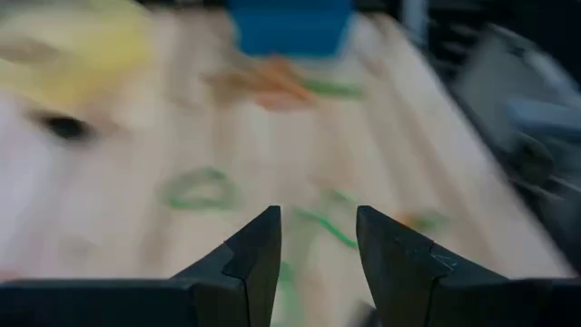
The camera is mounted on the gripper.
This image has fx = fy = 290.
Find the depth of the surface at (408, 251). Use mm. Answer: 70mm.
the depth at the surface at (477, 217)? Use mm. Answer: 307mm.
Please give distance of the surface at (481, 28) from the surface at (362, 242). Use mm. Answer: 759mm.
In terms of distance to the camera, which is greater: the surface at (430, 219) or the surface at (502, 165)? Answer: The surface at (502, 165).
